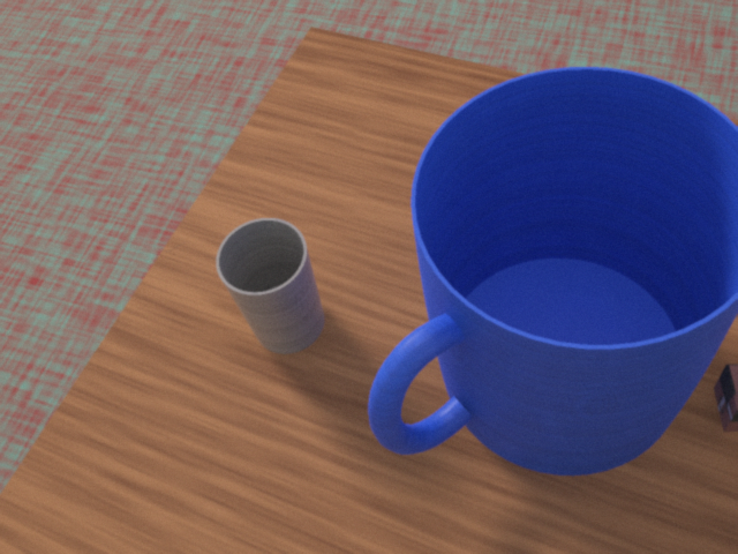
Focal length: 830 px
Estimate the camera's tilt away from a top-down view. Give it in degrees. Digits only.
33
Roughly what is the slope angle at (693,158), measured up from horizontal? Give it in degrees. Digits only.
90
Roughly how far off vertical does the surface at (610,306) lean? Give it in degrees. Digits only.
90
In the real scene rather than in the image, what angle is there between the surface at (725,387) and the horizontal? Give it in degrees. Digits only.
89
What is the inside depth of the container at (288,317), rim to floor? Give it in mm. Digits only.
43
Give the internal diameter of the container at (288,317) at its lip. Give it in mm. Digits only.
32
